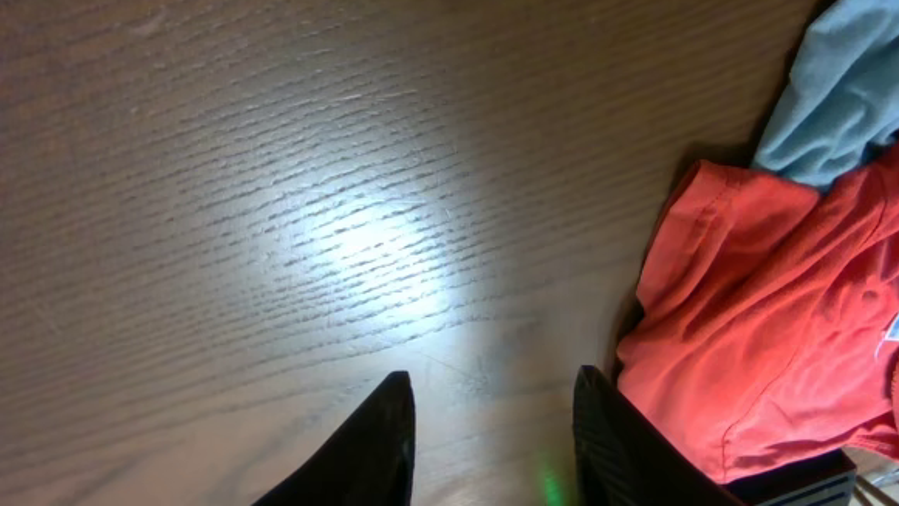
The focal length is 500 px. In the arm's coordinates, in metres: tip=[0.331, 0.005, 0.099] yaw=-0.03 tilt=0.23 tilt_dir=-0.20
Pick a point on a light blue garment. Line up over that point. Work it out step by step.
Light blue garment: at (895, 42)
Where the gripper would land: (426, 188)
Gap right in the picture: about 0.183 m
Gap up in the picture: about 0.050 m
Picture right, in the arm's axes = (cos(yaw), sin(yaw)) = (cos(-0.03), sin(-0.03)) = (1.000, -0.030)
Picture up, in the arm's axes = (-sin(yaw), cos(yaw)) = (0.030, 1.000)
Move = gap right * picture right + gap up * picture up = 0.183 * (1.000, -0.030) + 0.050 * (0.030, 1.000) = (0.184, 0.045) m
Target = tip + move = (0.331, 0.005) + (0.184, 0.045) = (0.515, 0.050) m
Distance to move = sqrt(0.184^2 + 0.045^2) = 0.189 m
Lined up to begin with (within 0.02 m)? 0.189 >= 0.02, so no
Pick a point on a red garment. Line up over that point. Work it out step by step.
Red garment: at (785, 268)
Where the gripper would land: (426, 188)
Gap right in the picture: about 0.147 m
Gap up in the picture: about -0.038 m
Picture right, in the arm's axes = (cos(yaw), sin(yaw)) = (cos(-0.03), sin(-0.03)) = (1.000, -0.030)
Picture up, in the arm's axes = (-sin(yaw), cos(yaw)) = (0.030, 1.000)
Move = gap right * picture right + gap up * picture up = 0.147 * (1.000, -0.030) + (-0.038) * (0.030, 1.000) = (0.146, -0.042) m
Target = tip + move = (0.331, 0.005) + (0.146, -0.042) = (0.477, -0.037) m
Distance to move = sqrt(0.146^2 + (-0.042)^2) = 0.152 m
Lined up to begin with (within 0.02 m)? 0.152 >= 0.02, so no
